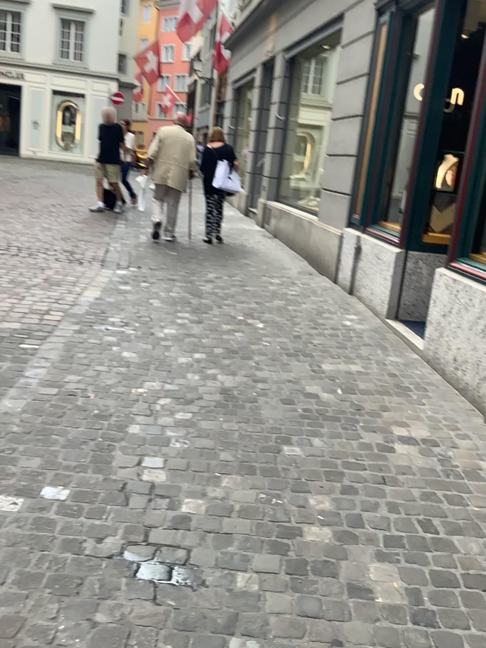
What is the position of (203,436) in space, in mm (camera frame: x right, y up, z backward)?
(-185, -525, -3162)

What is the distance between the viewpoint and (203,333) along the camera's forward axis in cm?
475

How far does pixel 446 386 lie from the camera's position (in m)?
4.17

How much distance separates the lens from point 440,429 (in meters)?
3.46

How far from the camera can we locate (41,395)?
11.1 feet

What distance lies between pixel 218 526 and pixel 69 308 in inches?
112

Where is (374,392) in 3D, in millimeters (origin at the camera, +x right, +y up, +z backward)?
(777, -404, -3938)

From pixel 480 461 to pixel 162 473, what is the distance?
1488 millimetres

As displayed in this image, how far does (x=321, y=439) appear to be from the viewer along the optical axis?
128 inches

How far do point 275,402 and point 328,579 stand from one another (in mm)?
1534

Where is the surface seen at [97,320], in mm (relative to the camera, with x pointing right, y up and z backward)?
(-1020, 23, -4707)

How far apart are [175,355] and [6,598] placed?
2364 mm

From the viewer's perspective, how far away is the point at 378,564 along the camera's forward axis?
2.29 m

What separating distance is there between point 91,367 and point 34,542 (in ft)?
5.54

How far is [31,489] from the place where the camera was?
8.27 feet

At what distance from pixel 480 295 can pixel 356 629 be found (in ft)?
7.77

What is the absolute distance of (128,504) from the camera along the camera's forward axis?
2.51 metres

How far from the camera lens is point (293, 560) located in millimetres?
2273
